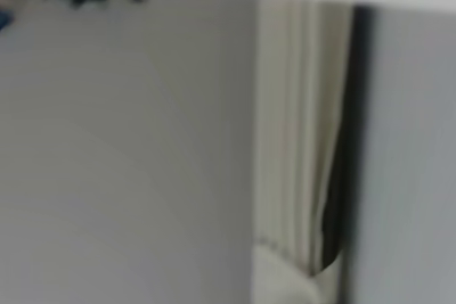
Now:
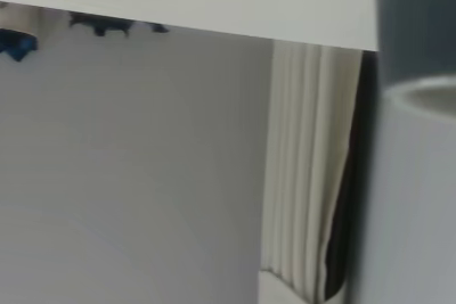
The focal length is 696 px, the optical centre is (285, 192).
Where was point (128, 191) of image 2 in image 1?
[114, 168]
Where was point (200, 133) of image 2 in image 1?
[185, 106]
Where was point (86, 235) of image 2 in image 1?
[72, 214]
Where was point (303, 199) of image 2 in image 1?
[295, 169]
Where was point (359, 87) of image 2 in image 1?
[349, 51]
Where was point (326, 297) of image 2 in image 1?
[323, 266]
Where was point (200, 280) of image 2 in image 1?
[191, 256]
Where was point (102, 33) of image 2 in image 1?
[79, 4]
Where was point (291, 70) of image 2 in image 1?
[277, 35]
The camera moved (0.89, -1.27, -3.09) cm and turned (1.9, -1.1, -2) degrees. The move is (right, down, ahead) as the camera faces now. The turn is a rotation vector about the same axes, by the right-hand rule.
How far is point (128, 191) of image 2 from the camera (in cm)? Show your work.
Match in image 1: (114, 168)
Lens distortion: small
Corrected for the turn = (114, 168) rotated by (-1.9, 1.1, 2) degrees = (129, 185)
Parallax in y = 185 − 191 = -6 px, too small to triangulate
Estimated depth ≈ 139.8 cm
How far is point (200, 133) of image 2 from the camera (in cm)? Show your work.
Match in image 1: (185, 106)
Lens distortion: small
Corrected for the turn = (185, 106) rotated by (-1.9, 1.1, 2) degrees = (202, 126)
Parallax in y = 126 − 133 = -7 px, too small to triangulate
Estimated depth ≈ 140.9 cm
